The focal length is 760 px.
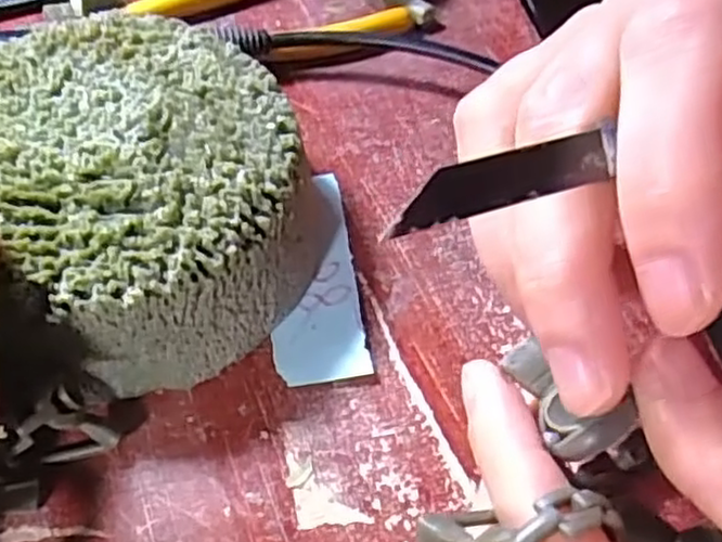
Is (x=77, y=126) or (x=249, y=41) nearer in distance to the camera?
(x=77, y=126)

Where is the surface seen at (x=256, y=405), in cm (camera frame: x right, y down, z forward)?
(-2.9, 3.7, 20.2)

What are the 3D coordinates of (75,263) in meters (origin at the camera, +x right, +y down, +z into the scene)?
(-0.067, -0.001, 0.175)

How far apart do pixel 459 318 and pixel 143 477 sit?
98mm

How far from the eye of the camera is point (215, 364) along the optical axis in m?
0.202

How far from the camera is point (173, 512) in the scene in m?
0.184

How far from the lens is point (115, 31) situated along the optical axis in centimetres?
22.0

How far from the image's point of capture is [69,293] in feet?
0.563

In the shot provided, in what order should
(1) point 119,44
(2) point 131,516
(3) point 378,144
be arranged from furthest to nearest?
(3) point 378,144 > (1) point 119,44 > (2) point 131,516

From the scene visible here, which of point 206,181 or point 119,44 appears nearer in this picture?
point 206,181

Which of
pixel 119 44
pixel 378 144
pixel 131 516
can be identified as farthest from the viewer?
pixel 378 144

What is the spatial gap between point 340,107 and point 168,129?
0.280 ft

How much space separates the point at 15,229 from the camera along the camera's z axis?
0.179 metres

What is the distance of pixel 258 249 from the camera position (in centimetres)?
19.1

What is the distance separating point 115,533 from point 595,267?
132 millimetres

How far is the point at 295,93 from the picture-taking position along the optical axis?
27.1 centimetres

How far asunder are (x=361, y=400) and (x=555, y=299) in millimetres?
94

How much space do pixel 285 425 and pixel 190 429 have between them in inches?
1.00

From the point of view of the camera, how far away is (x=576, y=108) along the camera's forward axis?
124 millimetres

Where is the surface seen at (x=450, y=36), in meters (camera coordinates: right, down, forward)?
(0.033, -0.087, 0.295)

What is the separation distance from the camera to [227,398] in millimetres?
203

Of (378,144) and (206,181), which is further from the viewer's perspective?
(378,144)

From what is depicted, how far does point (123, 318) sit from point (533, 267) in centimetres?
10.0
